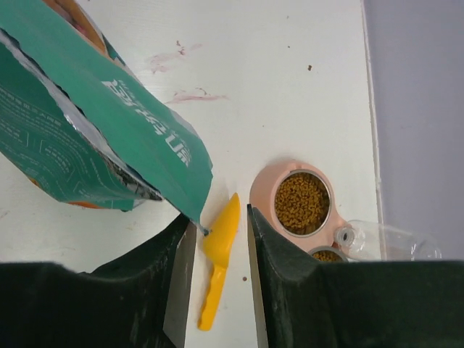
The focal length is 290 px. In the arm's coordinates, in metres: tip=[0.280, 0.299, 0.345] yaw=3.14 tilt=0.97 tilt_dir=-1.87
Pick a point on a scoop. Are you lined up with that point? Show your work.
Scoop: at (218, 242)
Where the gripper would land if lowered straight down: (148, 196)
Offset right in the image ≈ 0.099 m
Offset up in the image ≈ -0.073 m
Image right, in the arm's axes = (cos(yaw), sin(yaw)) = (cos(3.14), sin(3.14)) = (-1.000, 0.002)
Image up, in the arm's axes = (-sin(yaw), cos(yaw)) = (-0.002, -1.000)
Move = offset right * image right + offset up * image up = 0.099 * (-1.000, 0.002) + (-0.073) * (-0.002, -1.000) = (-0.099, 0.073) m
Target = tip + move = (0.280, 0.299) + (-0.099, 0.073) = (0.181, 0.372) m
Length of the move = sqrt((-0.099)^2 + 0.073^2) = 0.123 m
Lined up (within 0.02 m)? 0.123 >= 0.02, so no
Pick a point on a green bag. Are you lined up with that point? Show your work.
Green bag: at (84, 130)
Where the gripper would land if lowered straight down: (148, 196)
Offset right in the image ≈ -0.063 m
Offset up in the image ≈ 0.036 m
Image right, in the arm's axes = (cos(yaw), sin(yaw)) = (cos(3.14), sin(3.14)) = (-1.000, 0.002)
Image up, in the arm's axes = (-sin(yaw), cos(yaw)) = (-0.002, -1.000)
Move = offset right * image right + offset up * image up = -0.063 * (-1.000, 0.002) + 0.036 * (-0.002, -1.000) = (0.063, -0.036) m
Target = tip + move = (0.280, 0.299) + (0.063, -0.036) = (0.343, 0.263) m
Length of the move = sqrt(0.063^2 + (-0.036)^2) = 0.073 m
Lined up (within 0.02 m)? 0.073 >= 0.02, so no
